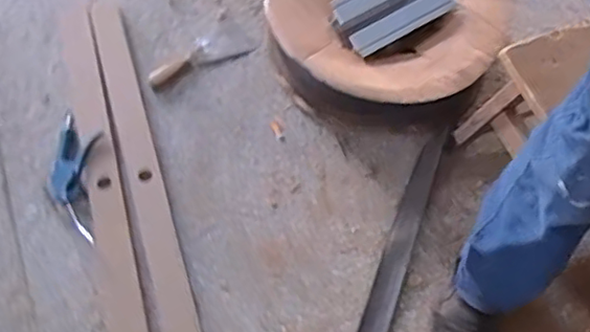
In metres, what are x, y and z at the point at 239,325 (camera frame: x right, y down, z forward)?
(-0.086, 0.244, 0.954)

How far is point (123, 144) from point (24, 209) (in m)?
0.192

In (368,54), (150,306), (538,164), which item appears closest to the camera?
(538,164)

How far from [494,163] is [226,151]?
18.21 inches

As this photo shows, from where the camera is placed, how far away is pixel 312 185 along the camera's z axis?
3.487ft

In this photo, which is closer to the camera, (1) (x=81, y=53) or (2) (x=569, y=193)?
(2) (x=569, y=193)

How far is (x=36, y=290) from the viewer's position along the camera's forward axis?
3.155ft

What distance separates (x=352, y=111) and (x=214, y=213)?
0.295 meters

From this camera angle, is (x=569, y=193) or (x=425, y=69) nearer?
(x=569, y=193)

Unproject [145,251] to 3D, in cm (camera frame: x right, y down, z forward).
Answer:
(-23.5, 13.6, 99.6)

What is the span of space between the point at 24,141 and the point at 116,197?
0.669 feet

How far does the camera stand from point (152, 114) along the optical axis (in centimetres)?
112.3

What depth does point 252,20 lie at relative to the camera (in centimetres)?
123.1

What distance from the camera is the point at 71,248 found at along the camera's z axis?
996 mm

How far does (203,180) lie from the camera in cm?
106.7

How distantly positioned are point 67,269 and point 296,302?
35.8cm

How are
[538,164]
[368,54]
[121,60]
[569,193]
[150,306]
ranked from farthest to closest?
1. [121,60]
2. [368,54]
3. [150,306]
4. [538,164]
5. [569,193]

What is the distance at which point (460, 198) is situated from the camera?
3.485 ft

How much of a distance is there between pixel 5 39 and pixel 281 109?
1.696ft

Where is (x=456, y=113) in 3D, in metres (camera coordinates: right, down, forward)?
(0.284, -0.091, 1.104)

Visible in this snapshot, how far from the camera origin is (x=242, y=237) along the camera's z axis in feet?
3.352

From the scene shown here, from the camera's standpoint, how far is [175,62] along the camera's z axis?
118.0 cm

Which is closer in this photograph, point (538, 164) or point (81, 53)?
point (538, 164)
